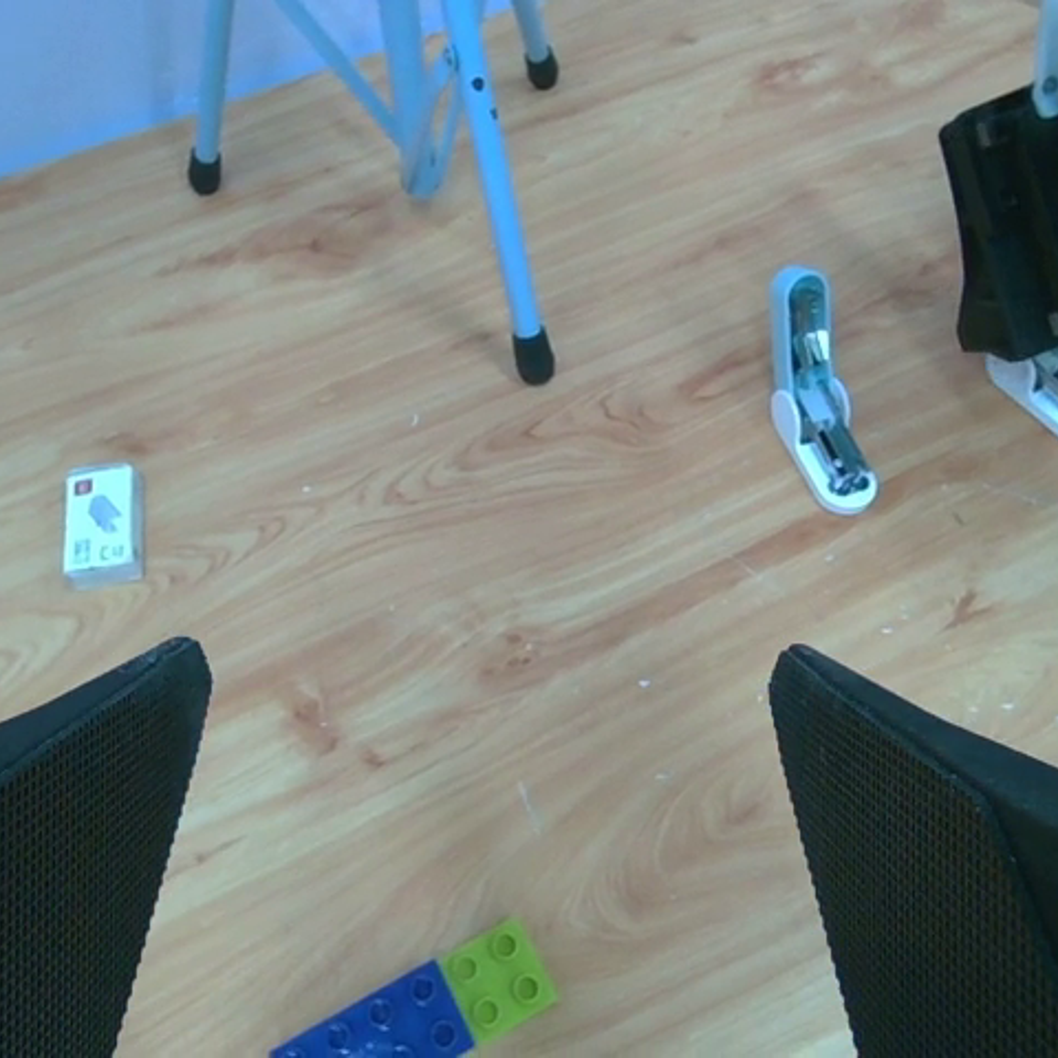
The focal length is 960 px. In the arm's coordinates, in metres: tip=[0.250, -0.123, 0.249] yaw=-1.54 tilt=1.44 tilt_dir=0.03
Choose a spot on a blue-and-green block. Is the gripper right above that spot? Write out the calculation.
Blue-and-green block: pixel (422, 1017)
Spot straight below the gripper: (532, 938)
Error right in the image: about -0.038 m
Error up in the image: about -0.028 m
Image right, in the arm's axes = (cos(yaw), sin(yaw)) = (cos(-1.54), sin(-1.54)) = (0.031, -1.000)
Image up, in the arm's axes = (-sin(yaw), cos(yaw)) = (1.000, 0.031)
Move = error right * image right + error up * image up = -0.038 * (0.031, -1.000) + (-0.028) * (1.000, 0.031) = (-0.029, 0.037) m
Target = tip + move = (0.250, -0.123) + (-0.029, 0.037) = (0.221, -0.086) m
Distance to move = sqrt((-0.029)^2 + 0.037^2) = 0.047 m
Lined up (within 0.02 m)? 0.047 >= 0.02, so no
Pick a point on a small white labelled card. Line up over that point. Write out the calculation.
Small white labelled card: pixel (100, 523)
Spot straight below the gripper: (532, 938)
Error right in the image: about -0.196 m
Error up in the image: about 0.173 m
Image right, in the arm's axes = (cos(yaw), sin(yaw)) = (cos(-1.54), sin(-1.54)) = (0.031, -1.000)
Image up, in the arm's axes = (-sin(yaw), cos(yaw)) = (1.000, 0.031)
Move = error right * image right + error up * image up = -0.196 * (0.031, -1.000) + 0.173 * (1.000, 0.031) = (0.167, 0.201) m
Target = tip + move = (0.250, -0.123) + (0.167, 0.201) = (0.417, 0.078) m
Distance to move = sqrt(0.167^2 + 0.201^2) = 0.261 m
Lined up to begin with (within 0.02 m)? 0.261 >= 0.02, so no
